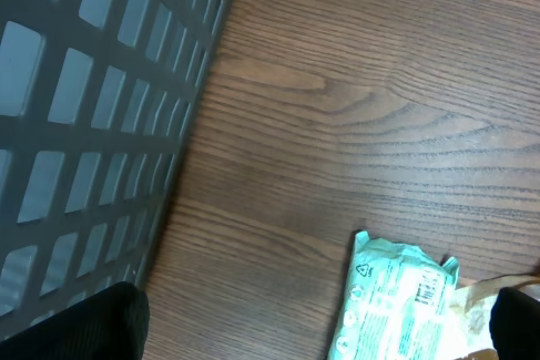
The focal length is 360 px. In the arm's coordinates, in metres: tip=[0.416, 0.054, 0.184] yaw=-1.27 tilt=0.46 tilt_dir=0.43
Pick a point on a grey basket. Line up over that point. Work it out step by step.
Grey basket: pixel (87, 49)
Where the gripper would land: (328, 220)
Error right in the image ≈ -0.084 m
Error up in the image ≈ 0.080 m
Image right, in the arm's axes = (cos(yaw), sin(yaw)) = (cos(-1.27), sin(-1.27)) = (0.296, -0.955)
Image up, in the arm's axes = (-sin(yaw), cos(yaw)) = (0.955, 0.296)
Move = error right * image right + error up * image up = -0.084 * (0.296, -0.955) + 0.080 * (0.955, 0.296) = (0.052, 0.104) m
Target = tip + move = (0.416, 0.054) + (0.052, 0.104) = (0.468, 0.158) m
Length of the move = sqrt(0.052^2 + 0.104^2) = 0.116 m
Already lined up (within 0.02 m)? 0.116 >= 0.02, so no
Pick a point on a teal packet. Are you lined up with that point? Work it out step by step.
Teal packet: pixel (399, 287)
Where the gripper would land: (328, 220)
Error right in the image ≈ 0.052 m
Error up in the image ≈ -0.045 m
Image right, in the arm's axes = (cos(yaw), sin(yaw)) = (cos(-1.27), sin(-1.27)) = (0.296, -0.955)
Image up, in the arm's axes = (-sin(yaw), cos(yaw)) = (0.955, 0.296)
Move = error right * image right + error up * image up = 0.052 * (0.296, -0.955) + (-0.045) * (0.955, 0.296) = (-0.028, -0.063) m
Target = tip + move = (0.416, 0.054) + (-0.028, -0.063) = (0.388, -0.009) m
Length of the move = sqrt((-0.028)^2 + (-0.063)^2) = 0.069 m
Lined up (within 0.02 m)? 0.069 >= 0.02, so no
